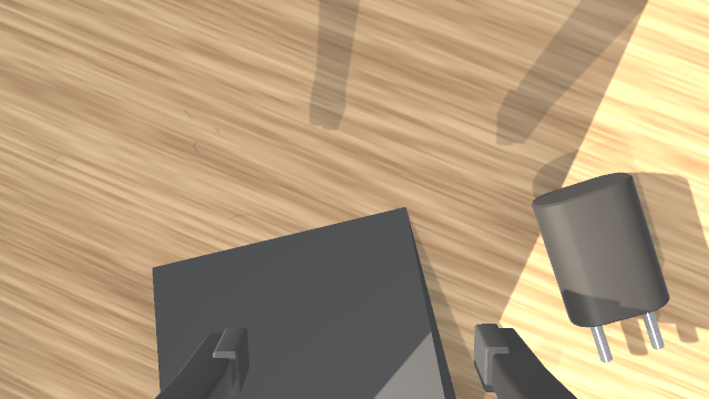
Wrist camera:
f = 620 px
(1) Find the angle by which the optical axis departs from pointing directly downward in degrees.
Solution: Approx. 14 deg
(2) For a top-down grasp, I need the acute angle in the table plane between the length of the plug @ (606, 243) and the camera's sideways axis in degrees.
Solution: Approx. 70 deg
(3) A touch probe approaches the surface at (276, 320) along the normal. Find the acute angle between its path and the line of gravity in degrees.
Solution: Approx. 26 deg
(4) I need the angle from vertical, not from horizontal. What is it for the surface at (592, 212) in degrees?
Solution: Approx. 90 deg
